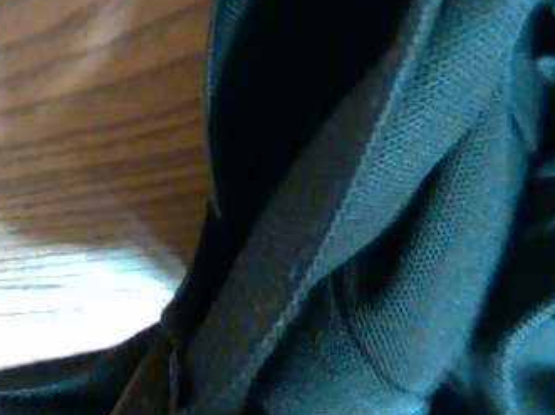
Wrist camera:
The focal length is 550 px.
[request] From this vantage point, how far off is the spot at 103,263?
1: 37 cm
2: 19 cm
[reply] 2
[request] How far off is the spot at 62,69 from the spot at 32,213?
1: 22 cm
2: 14 cm
3: 5 cm
4: 8 cm
[reply] 3
[request] How far into the scene is the spot at 27,189, counting from the camera?
1: 17 cm
2: 35 cm
[reply] 1
[request] Say the depth of the spot at 62,69.
1: 15 cm
2: 32 cm
3: 7 cm
[reply] 1
[request] Based on this photo, what's the distance between the spot at 163,82 and the spot at 118,174?
1: 8 cm
2: 3 cm
3: 5 cm
[reply] 2
[request] Tell me if the spot at 118,174 is beyond 30 cm from the camera.
1: No
2: Yes
[reply] 1
